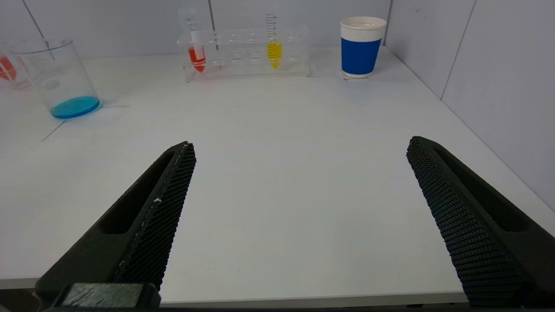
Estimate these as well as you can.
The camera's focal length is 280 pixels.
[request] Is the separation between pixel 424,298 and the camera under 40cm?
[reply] Yes
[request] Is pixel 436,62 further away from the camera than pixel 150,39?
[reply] No
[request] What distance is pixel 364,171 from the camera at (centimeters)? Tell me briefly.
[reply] Roughly 31.8cm.
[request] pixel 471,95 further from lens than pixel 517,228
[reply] Yes
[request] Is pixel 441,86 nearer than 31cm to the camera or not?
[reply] No
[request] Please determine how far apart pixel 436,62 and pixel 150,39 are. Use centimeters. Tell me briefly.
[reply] Looks like 60.4cm.
